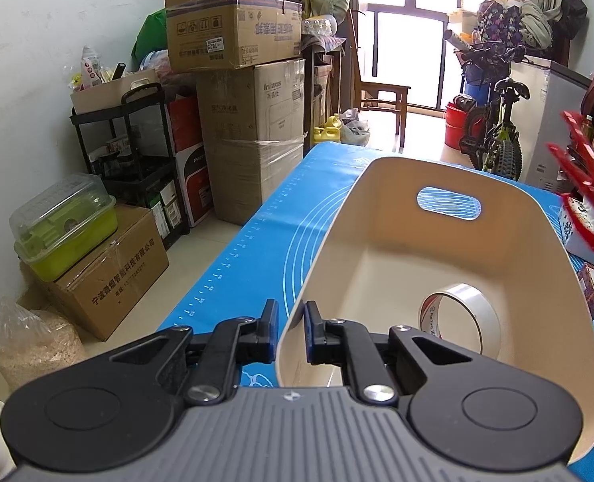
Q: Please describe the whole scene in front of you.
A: A cream plastic bin with a roll of tape inside sits on a blue mat with white markings, just beyond the black gripper. Behind it, cardboard boxes and a black shelf cart stand on the left, while a bicycle is on the right. A wooden chair stands near a bright glass door at the back.
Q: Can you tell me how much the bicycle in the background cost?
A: Can't tell from the photo.
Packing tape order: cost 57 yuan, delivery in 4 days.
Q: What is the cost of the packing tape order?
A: 57 yuan
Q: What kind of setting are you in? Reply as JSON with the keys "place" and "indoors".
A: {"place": "cluttered room used for storage", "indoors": true}
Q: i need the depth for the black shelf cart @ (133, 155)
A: 81 cm
